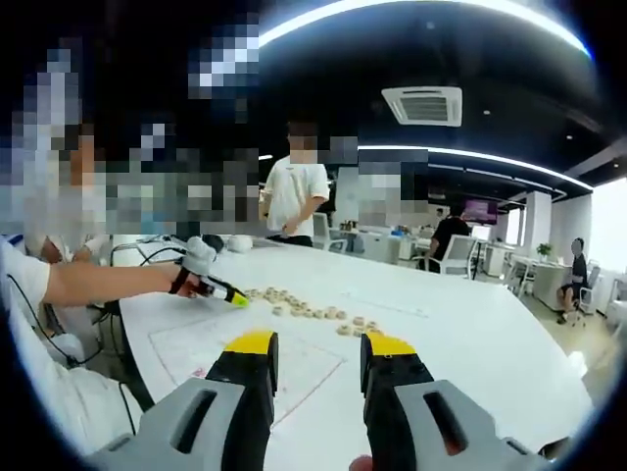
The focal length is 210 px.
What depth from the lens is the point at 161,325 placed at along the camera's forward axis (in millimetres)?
299

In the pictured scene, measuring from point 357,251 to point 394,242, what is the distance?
2.313ft

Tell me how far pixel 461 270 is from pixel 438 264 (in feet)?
1.143

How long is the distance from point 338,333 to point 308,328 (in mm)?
66

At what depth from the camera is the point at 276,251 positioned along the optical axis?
1.165 m

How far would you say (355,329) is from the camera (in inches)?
16.24

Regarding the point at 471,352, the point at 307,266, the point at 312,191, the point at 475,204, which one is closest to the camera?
the point at 471,352

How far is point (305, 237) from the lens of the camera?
1.517 metres

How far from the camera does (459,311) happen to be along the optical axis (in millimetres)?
508

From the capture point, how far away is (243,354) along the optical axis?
0.258 ft

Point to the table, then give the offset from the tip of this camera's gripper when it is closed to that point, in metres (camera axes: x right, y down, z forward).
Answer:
[470, 343], offset (0.340, 0.193, 0.202)

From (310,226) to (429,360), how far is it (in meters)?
1.317

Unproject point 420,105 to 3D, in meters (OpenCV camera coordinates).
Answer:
(1.231, -1.569, 1.889)

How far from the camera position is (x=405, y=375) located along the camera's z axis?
6.3 cm

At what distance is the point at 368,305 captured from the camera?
0.561m

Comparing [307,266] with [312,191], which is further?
[312,191]

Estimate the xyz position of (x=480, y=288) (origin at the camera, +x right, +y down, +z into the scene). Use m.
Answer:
(0.746, 0.242, 0.710)

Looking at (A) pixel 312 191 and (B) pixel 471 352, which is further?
(A) pixel 312 191
